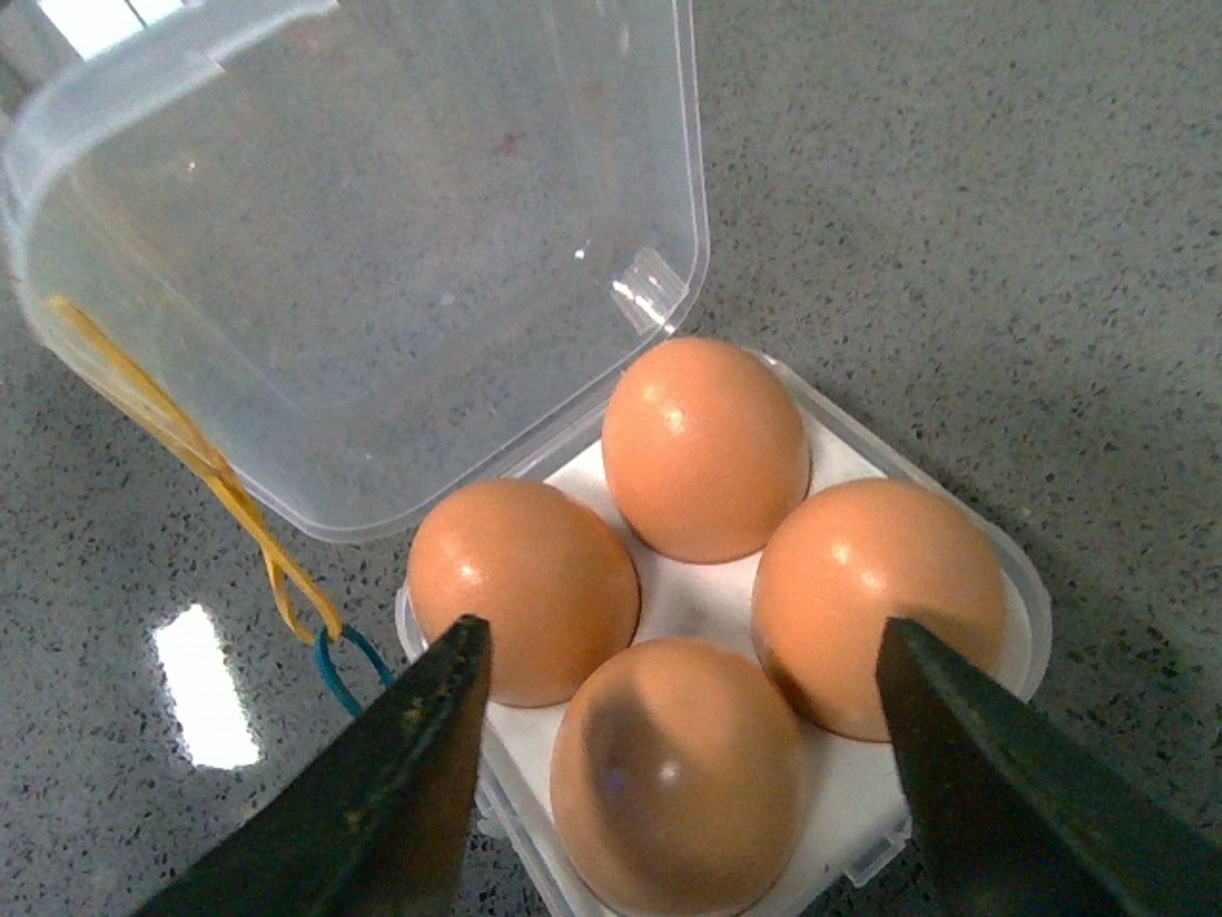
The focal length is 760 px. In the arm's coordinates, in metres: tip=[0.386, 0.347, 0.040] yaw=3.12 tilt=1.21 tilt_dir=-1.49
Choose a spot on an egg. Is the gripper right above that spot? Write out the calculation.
Egg: pixel (669, 784)
Where the gripper would land: (693, 688)
Offset right in the image ≈ -0.004 m
Offset up in the image ≈ -0.013 m
Image right, in the arm's axes = (cos(yaw), sin(yaw)) = (cos(3.12), sin(3.12)) = (-1.000, 0.022)
Image up, in the arm's axes = (-sin(yaw), cos(yaw)) = (-0.022, -1.000)
Move = offset right · image right + offset up · image up = -0.004 · (-1.000, 0.022) + (-0.013) · (-0.022, -1.000) = (0.004, 0.013) m
Goal = tip + move = (0.386, 0.347) + (0.004, 0.013) = (0.390, 0.360) m
Length of the move = √(0.004² + 0.013²) = 0.014 m
Lined up (within 0.02 m)? 0.014 < 0.02, so yes
